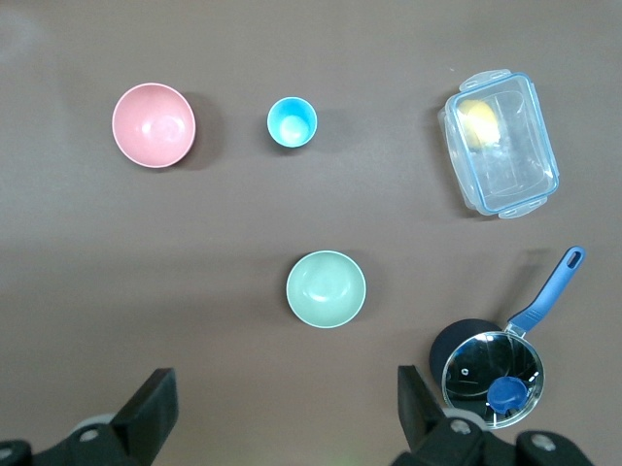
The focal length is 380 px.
Prompt: Depth reading at the point at 94,205, in inches? Digits only.
Response: 26.5

Prompt: what's the real distance the point at 309,72 to the point at 379,28
Give it in inches. Digits only.
Response: 5.5

Prompt: the depth at the point at 584,445, in inches? Digits only.
Response: 28.4

Prompt: Please tell me the depth of the point at 504,271 as seen from the camera. Give it in inches. Digits only.
Response: 27.0

Prompt: camera to the point at 277,430 distance pls
Give it in inches. Digits only.
Response: 28.3

Prompt: Please report the distance between the lens and the point at 309,72. Give it in inches. Digits only.
Response: 25.5

Prompt: Would the point at 123,343 be more than 70 in from the camera in this shot? (Y/N)
Response: N

